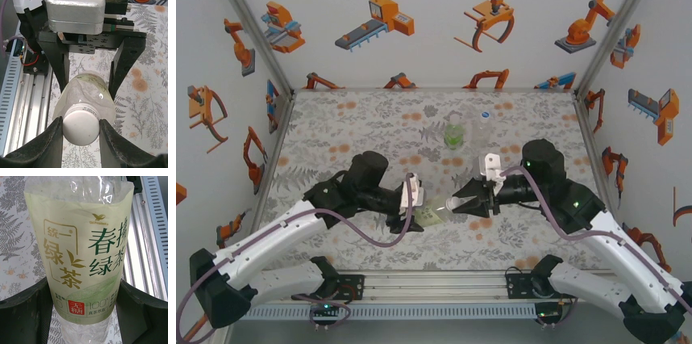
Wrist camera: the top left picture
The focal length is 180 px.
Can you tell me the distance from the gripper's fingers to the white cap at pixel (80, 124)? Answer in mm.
12 mm.
